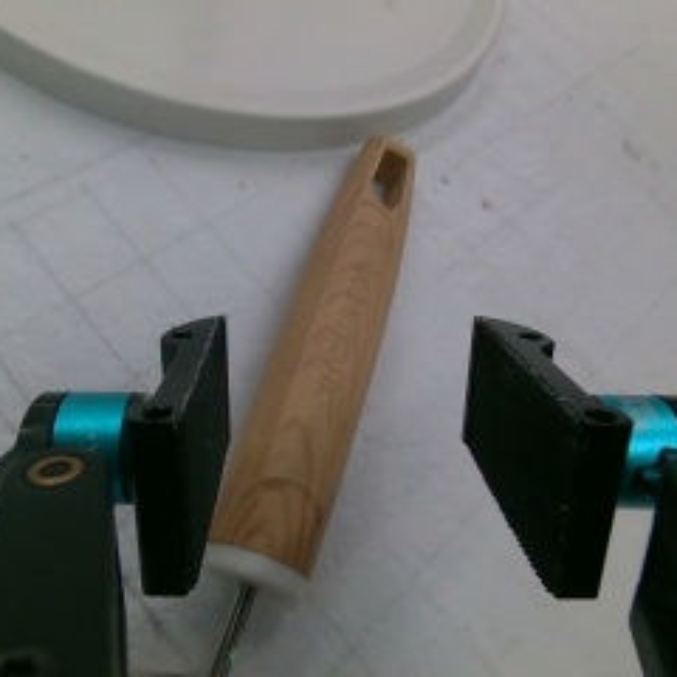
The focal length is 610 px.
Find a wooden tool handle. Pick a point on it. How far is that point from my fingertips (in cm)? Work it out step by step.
Where the fingertips would meet: at (343, 379), depth ≈ 11.4 cm
Wooden tool handle: at (289, 458), depth ≈ 10.8 cm
Ahead = object depth - fingertip depth = 10.8 - 11.4 = -0.6 cm
Right of the fingertips ≈ -1.0 cm
Down from the fingertips ≈ 1.4 cm
Straight-line distance = √(ahead² + right² + down²) = √((-0.6)² + (-1.0)² + 1.4²) = 1.8 cm
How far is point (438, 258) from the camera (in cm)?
17.2
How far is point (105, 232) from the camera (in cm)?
14.9
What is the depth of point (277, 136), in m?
0.17
